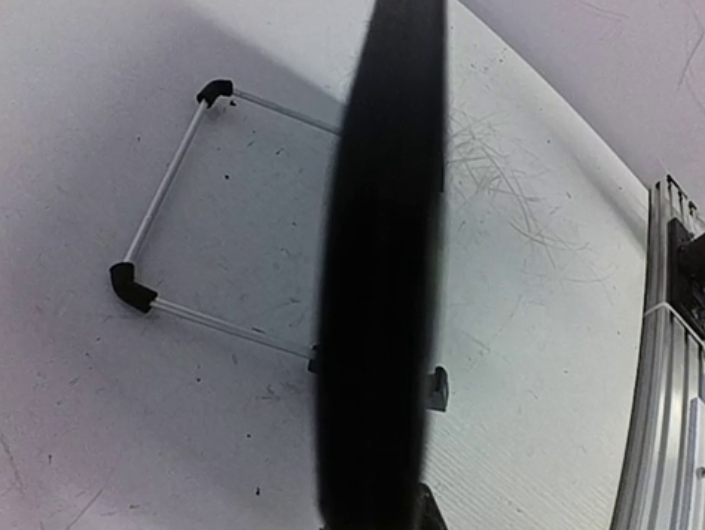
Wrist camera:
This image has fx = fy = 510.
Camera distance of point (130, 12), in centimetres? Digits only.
31.0
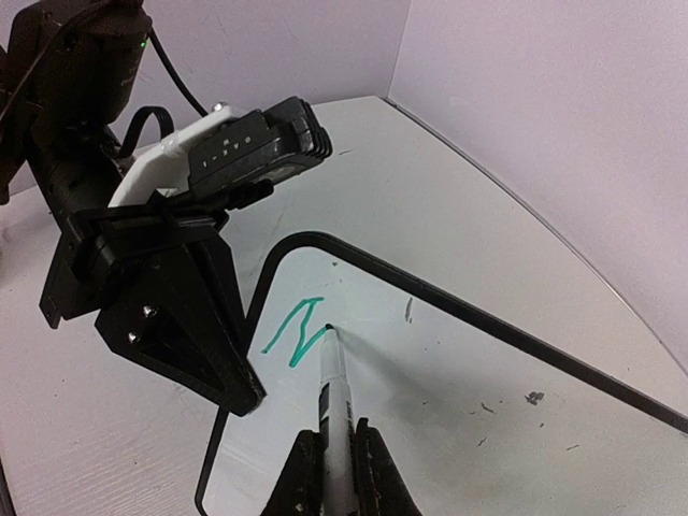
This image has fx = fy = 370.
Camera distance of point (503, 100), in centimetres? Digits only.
52.2
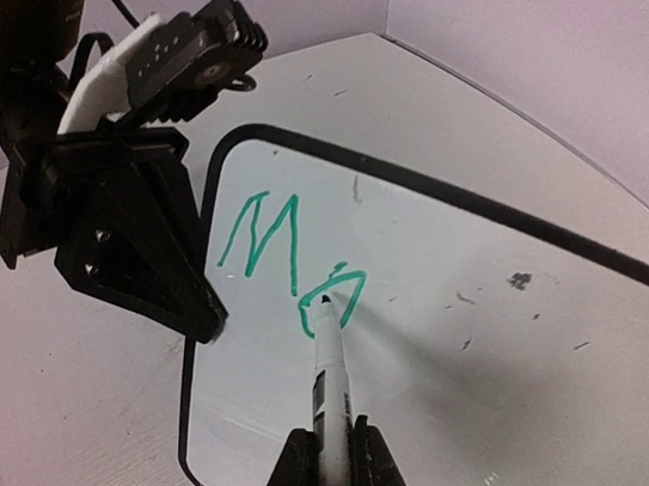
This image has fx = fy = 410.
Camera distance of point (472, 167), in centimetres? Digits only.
44.0
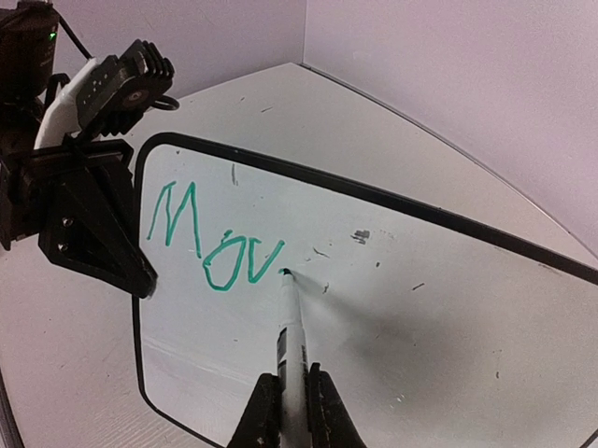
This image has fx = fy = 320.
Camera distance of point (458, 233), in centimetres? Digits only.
10.7
